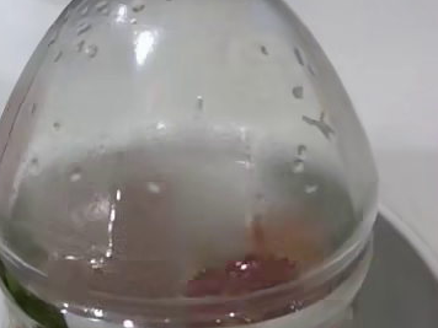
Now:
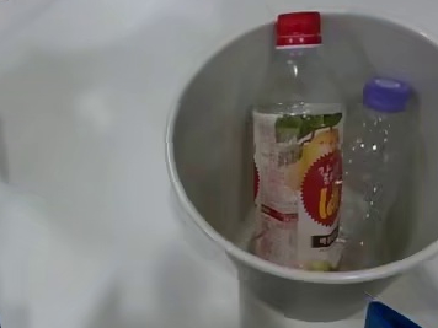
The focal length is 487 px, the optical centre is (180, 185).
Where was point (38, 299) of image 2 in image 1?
out of view
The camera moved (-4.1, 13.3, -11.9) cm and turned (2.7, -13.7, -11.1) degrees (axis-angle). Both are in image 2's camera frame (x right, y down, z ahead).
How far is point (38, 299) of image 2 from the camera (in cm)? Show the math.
In image 1: out of view, so can't triangulate
Depth by eye ≈ 53.9 cm
